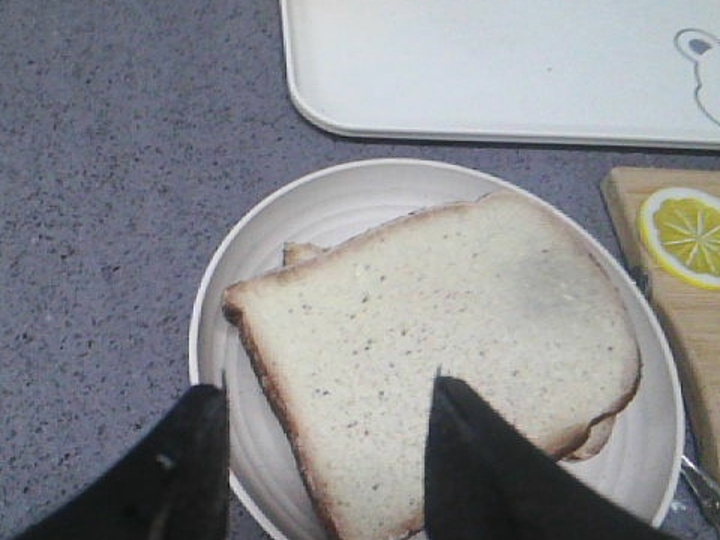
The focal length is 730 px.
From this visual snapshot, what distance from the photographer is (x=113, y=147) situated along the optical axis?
35.2 centimetres

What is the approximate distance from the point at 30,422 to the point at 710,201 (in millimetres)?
331

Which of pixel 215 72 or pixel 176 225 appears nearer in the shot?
pixel 176 225

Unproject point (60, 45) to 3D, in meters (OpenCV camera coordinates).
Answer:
(-0.158, -0.118, 0.381)

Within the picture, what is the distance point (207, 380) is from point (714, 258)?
24.6cm

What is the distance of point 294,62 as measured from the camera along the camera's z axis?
402 mm

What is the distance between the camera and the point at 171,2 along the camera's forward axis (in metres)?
0.414

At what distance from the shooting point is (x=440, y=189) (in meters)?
0.352

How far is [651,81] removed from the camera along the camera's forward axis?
1.478ft

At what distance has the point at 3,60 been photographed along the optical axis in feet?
1.206

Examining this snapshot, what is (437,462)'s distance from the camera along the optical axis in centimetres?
11.0

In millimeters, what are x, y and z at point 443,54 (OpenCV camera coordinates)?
(48, -125, 430)

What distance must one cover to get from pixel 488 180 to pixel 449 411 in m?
0.256

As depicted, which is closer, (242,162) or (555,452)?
(555,452)

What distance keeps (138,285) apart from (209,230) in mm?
43

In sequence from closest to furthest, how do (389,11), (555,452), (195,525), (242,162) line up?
(195,525) < (555,452) < (242,162) < (389,11)

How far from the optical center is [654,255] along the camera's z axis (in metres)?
0.356

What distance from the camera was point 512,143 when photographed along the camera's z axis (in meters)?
0.405

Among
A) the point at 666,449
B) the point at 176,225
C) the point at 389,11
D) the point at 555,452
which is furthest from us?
the point at 389,11

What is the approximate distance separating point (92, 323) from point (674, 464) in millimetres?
238

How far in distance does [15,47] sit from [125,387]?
0.201m

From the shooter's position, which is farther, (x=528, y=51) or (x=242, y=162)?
(x=528, y=51)

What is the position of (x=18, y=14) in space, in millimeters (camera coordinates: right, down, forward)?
(-183, -137, 388)
